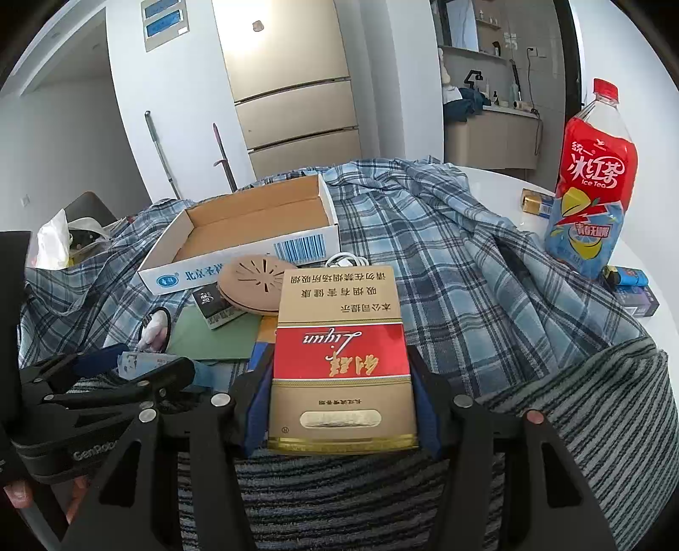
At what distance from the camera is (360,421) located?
0.09 m

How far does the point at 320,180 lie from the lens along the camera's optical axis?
1.216 feet

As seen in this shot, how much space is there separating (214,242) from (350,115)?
0.99 metres

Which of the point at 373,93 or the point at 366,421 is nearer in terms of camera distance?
the point at 366,421

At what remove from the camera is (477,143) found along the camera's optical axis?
118.5 centimetres

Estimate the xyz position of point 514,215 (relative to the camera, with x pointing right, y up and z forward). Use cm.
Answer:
(25.3, 9.7, 30.4)

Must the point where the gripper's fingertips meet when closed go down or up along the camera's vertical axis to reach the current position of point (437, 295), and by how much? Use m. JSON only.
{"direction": "up", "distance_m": 0.026}

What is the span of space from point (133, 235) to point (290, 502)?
1.734 feet

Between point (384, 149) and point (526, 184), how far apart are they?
4.312 ft

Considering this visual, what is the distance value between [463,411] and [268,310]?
0.15 meters

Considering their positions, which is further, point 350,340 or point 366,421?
point 350,340

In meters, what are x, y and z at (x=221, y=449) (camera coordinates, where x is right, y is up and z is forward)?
(-0.031, -0.045, 0.054)

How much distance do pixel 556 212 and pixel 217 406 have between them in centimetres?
32.1

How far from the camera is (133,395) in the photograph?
8.6 cm

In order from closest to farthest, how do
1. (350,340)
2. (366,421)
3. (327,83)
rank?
(366,421), (350,340), (327,83)

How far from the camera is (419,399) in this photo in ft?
0.28

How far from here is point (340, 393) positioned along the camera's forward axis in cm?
9.1

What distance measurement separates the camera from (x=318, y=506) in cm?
8.9

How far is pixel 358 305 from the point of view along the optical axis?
115 millimetres

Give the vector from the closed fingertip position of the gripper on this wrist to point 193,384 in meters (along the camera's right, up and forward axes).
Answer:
(-0.103, -0.035, 0.024)

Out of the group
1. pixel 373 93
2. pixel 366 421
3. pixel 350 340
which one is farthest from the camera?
pixel 373 93

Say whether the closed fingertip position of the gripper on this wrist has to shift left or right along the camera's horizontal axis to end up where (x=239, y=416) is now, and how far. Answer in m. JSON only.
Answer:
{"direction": "left", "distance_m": 0.032}

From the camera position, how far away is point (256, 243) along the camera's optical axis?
244 mm

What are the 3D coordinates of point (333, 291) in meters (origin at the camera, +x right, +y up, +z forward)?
(-0.002, -0.004, 0.121)

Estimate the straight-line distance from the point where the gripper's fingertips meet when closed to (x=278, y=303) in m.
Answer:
0.09

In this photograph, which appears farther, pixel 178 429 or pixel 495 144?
pixel 495 144

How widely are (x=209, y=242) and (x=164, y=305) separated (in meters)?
0.13
